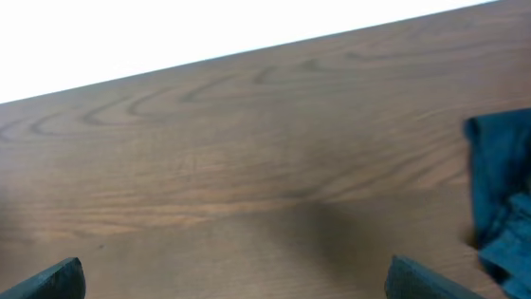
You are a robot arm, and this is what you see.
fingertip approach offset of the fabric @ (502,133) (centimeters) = 29.0
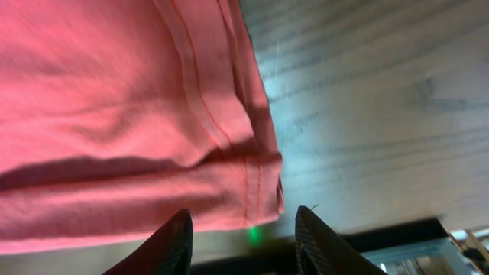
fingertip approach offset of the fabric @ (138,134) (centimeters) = 2.6
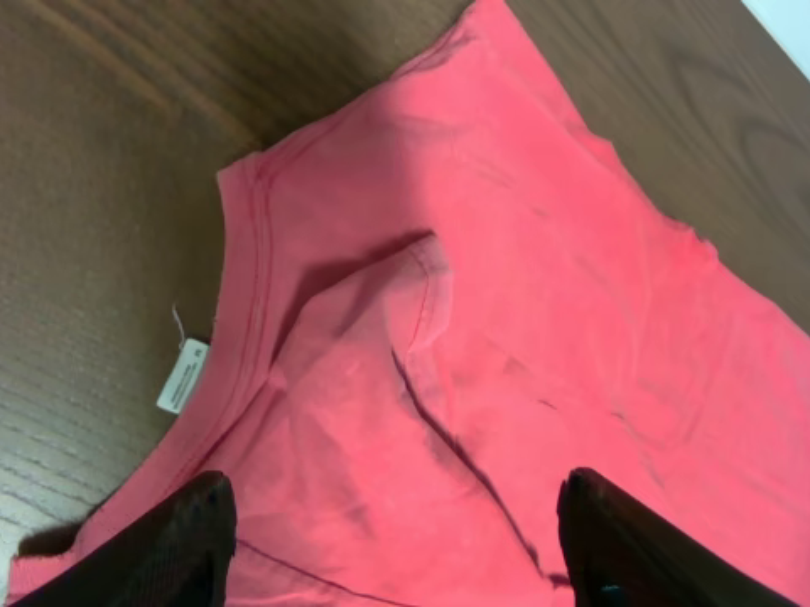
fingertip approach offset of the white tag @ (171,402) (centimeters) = 12.7
